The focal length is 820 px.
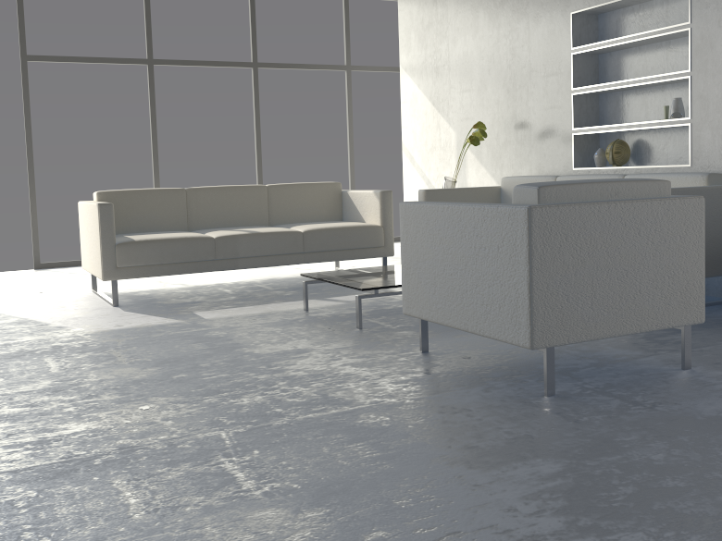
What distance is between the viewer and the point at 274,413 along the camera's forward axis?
247 centimetres

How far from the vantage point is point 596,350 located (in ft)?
10.4

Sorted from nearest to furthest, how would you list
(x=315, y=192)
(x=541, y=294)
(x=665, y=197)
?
(x=541, y=294), (x=665, y=197), (x=315, y=192)

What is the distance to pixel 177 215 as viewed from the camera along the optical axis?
17.6ft

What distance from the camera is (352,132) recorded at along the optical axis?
8.03 meters

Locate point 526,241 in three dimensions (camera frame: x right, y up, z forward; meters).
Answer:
(0.50, 0.09, 2.46)

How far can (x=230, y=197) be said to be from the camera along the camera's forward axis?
553 cm

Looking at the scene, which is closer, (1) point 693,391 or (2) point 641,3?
(1) point 693,391

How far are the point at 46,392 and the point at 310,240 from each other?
253 centimetres

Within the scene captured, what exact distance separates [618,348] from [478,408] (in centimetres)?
98

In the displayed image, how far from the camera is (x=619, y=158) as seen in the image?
495 centimetres

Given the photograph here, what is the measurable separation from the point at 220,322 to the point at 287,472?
215 centimetres

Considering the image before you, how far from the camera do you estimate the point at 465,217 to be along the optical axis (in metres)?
2.75

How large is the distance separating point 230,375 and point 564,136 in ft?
10.3

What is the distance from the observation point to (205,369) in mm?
3074

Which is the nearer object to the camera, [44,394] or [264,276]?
[44,394]

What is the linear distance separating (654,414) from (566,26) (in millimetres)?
3451

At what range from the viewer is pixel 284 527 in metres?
1.68

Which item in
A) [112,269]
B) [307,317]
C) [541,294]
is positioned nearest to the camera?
[541,294]

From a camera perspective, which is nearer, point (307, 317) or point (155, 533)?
point (155, 533)

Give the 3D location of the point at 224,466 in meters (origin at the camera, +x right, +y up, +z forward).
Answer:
(-0.34, -0.48, 2.04)

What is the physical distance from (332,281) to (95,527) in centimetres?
236

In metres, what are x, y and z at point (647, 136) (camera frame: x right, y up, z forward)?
(1.72, 0.81, 4.91)
